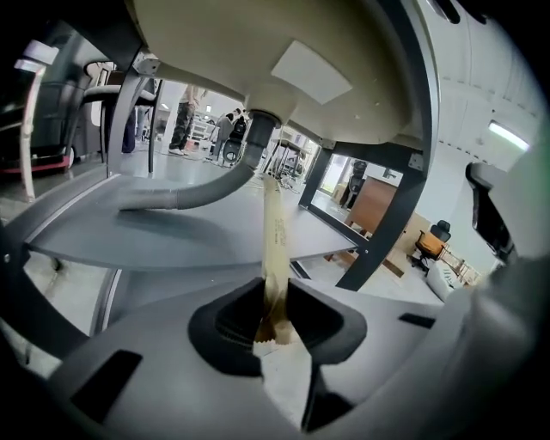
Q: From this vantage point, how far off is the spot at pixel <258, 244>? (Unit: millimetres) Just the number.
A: 192
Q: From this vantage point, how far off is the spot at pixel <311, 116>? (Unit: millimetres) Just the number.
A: 193
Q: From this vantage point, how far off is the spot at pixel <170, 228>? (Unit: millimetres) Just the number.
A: 143
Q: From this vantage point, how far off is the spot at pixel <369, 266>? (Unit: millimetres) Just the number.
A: 304
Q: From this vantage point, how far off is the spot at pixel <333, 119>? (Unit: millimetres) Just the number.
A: 182
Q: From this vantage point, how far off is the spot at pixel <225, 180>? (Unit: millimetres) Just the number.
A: 187
